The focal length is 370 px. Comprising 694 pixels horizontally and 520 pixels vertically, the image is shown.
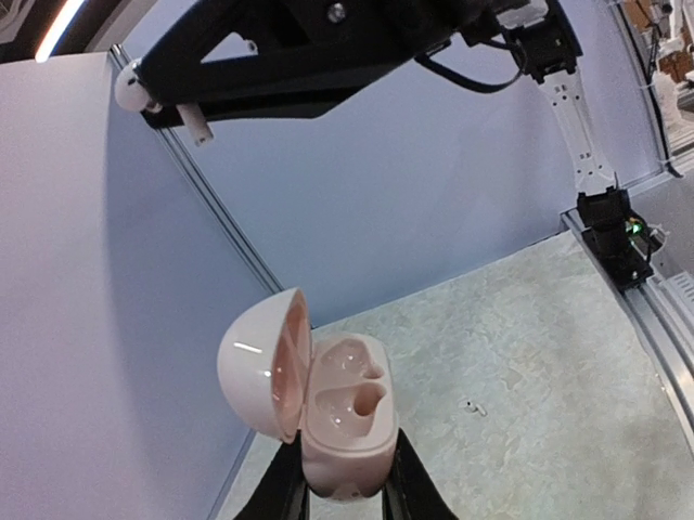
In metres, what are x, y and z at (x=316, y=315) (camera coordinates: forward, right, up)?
(1.020, -0.077, -0.169)

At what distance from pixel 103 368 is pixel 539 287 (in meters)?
0.77

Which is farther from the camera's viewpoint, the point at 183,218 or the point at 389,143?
the point at 183,218

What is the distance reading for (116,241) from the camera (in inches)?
24.86

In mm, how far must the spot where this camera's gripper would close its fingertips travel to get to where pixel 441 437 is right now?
436

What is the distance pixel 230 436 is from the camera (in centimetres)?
67.9

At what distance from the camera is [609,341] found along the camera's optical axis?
40.9cm

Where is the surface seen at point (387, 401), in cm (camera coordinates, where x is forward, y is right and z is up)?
(7.6, 1.0, -3.2)

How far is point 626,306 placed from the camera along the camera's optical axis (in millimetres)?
435

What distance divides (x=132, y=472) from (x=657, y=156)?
1200 millimetres

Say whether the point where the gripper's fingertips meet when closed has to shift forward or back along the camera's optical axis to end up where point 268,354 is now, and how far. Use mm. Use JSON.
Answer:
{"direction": "back", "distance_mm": 23}

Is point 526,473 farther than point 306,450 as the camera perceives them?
Yes

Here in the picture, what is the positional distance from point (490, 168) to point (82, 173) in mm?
837

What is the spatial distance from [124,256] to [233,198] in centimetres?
33.8

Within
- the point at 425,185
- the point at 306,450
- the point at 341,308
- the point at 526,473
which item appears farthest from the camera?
the point at 341,308

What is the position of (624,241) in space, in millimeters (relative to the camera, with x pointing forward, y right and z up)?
(492, 464, 23)

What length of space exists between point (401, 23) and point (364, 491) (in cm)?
13.3

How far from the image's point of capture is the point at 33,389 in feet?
1.28

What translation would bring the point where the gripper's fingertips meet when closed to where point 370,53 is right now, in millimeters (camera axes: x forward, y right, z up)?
(13, 8, 117)

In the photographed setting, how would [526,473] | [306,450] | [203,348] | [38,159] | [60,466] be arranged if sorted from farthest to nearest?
1. [203,348]
2. [38,159]
3. [60,466]
4. [526,473]
5. [306,450]

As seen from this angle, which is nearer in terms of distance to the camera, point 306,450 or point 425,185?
point 306,450

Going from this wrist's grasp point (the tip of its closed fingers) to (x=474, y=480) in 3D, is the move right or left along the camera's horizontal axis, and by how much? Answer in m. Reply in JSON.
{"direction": "right", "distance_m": 0.157}

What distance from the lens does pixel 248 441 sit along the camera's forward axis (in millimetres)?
679

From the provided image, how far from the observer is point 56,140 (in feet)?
1.83

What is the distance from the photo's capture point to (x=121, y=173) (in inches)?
27.28

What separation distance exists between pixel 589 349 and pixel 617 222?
0.21 meters

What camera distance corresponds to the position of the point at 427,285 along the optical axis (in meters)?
0.89
